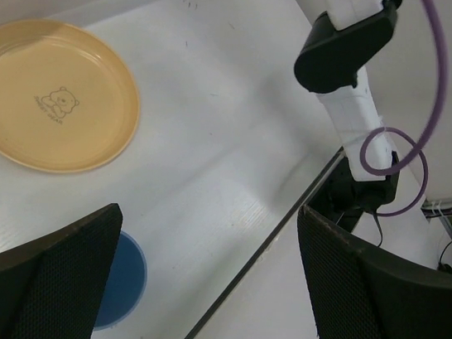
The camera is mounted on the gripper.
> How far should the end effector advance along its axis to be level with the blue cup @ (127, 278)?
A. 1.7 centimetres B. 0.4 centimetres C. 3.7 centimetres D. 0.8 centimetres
C
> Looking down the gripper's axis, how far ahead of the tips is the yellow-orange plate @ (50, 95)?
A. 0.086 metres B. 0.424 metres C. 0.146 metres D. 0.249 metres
D
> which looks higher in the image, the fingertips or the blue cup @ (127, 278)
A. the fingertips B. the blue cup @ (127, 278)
A
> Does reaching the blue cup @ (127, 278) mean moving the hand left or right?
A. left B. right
A
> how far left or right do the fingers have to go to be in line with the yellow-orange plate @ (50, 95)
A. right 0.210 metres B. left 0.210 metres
B
